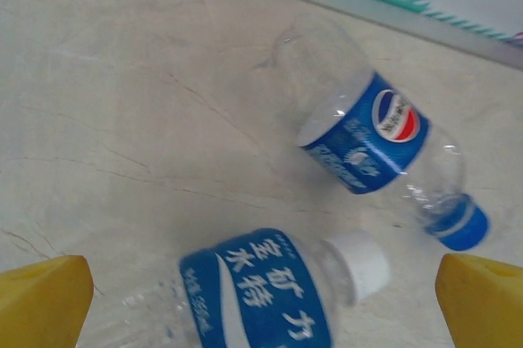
Q: Which way should the gripper move sideways to bump into the blue-capped bottle seen at (373, 136), right or left, from the camera's view?
A: right
Q: If the photo is flipped horizontally, on which side of the white-capped bottle seen at (274, 293) would the blue-capped bottle seen at (373, 136) appear: left or right?
A: left
Q: With y measured downward from the top of the image, whose center has the lower y number, the blue-capped bottle seen at (373, 136) or the white-capped bottle seen at (274, 293)?
A: the blue-capped bottle
